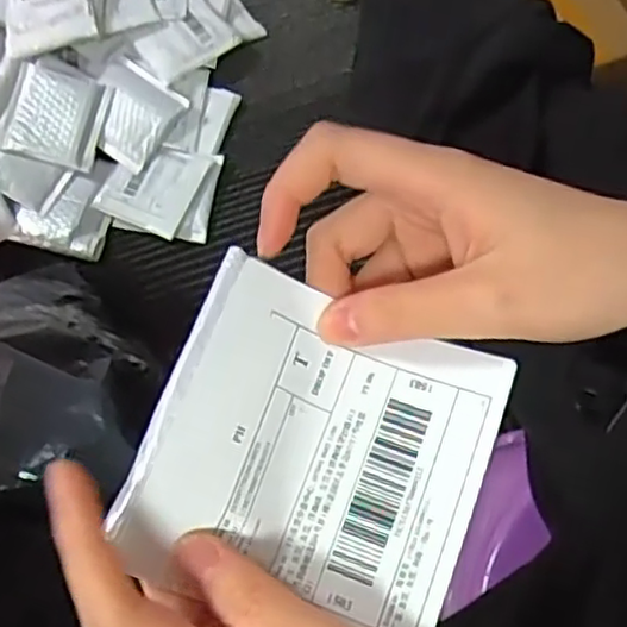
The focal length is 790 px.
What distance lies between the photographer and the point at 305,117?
93.2 cm

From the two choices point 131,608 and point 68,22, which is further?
point 68,22

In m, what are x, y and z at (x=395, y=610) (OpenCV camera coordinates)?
(0.025, 0.089, 0.236)

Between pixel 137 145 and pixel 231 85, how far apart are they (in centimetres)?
14.0

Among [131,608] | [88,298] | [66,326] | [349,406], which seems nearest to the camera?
[131,608]

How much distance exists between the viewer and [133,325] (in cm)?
81.7

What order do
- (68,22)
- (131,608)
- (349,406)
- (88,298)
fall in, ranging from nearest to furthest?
(131,608) < (349,406) < (88,298) < (68,22)

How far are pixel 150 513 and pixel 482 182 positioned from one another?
14.1 centimetres

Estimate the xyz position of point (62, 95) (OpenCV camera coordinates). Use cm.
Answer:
(-29.0, -25.2, 91.0)

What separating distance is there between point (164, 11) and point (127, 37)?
5.5 cm

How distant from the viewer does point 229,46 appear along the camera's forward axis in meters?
0.95

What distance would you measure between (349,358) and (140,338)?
0.54 metres

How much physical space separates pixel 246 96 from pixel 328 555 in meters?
0.79

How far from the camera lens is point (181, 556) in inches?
8.97

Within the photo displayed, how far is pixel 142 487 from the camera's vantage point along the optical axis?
0.750 feet

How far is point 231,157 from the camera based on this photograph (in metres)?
0.94

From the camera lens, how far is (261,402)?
0.814ft

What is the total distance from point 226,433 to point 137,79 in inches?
30.68

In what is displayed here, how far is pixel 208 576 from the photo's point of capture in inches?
8.79

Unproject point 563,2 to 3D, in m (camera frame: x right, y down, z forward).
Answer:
(0.266, -0.331, 0.839)

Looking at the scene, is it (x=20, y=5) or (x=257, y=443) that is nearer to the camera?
(x=257, y=443)

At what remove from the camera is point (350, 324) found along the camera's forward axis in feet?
0.84

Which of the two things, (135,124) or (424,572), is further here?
(135,124)
